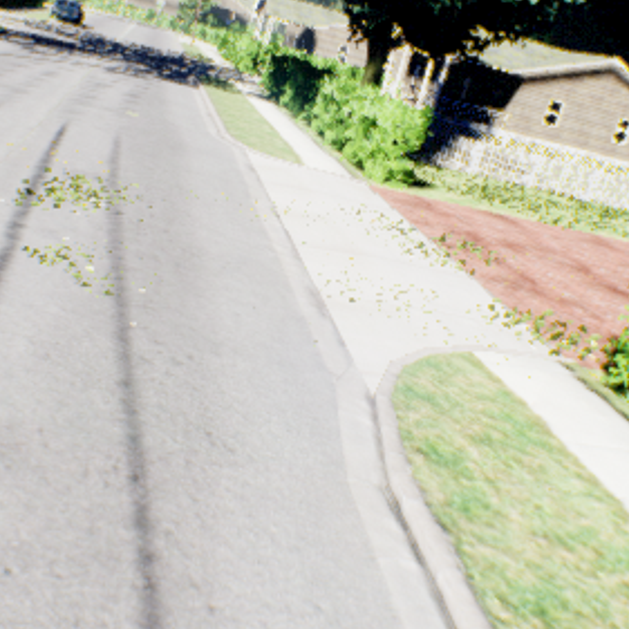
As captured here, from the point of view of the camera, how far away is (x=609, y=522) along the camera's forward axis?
6048 mm

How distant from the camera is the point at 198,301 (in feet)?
27.1

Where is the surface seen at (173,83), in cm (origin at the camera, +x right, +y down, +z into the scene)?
(-603, -993, 2957)

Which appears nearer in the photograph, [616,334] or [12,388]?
[12,388]

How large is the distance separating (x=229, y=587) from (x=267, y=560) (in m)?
0.37

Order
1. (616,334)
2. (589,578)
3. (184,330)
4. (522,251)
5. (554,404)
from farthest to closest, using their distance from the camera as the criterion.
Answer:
1. (522,251)
2. (616,334)
3. (554,404)
4. (184,330)
5. (589,578)

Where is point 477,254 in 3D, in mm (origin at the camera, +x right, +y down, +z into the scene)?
(3263, -1274, 14306)

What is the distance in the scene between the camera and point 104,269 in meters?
8.39

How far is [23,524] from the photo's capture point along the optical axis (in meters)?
4.44

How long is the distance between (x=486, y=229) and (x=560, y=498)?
11.6m

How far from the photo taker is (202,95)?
2822cm

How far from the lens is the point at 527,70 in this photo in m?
40.4

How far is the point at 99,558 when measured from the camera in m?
4.37

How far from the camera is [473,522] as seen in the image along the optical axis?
5.53 metres

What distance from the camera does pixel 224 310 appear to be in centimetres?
822

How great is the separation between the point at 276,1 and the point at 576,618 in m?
72.3

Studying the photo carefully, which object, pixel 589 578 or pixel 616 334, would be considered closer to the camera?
pixel 589 578

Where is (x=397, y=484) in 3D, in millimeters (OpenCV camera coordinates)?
(639, 1280, 5754)

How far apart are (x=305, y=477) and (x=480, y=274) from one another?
8032mm

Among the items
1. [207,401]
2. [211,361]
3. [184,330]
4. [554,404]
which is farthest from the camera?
[554,404]

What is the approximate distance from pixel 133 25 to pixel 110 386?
251 ft

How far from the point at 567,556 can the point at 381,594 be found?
158cm

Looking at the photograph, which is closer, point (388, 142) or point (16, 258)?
point (16, 258)
